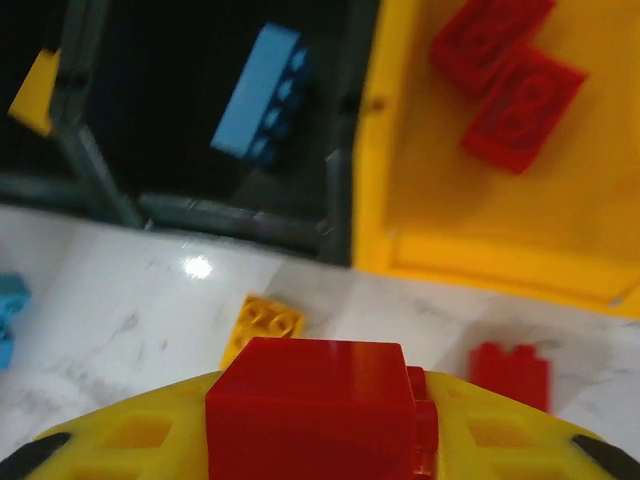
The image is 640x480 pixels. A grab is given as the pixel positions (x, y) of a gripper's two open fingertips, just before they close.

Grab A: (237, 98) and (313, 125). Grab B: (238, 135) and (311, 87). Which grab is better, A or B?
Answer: A

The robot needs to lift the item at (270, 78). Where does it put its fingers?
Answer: [[235, 180], [303, 37]]

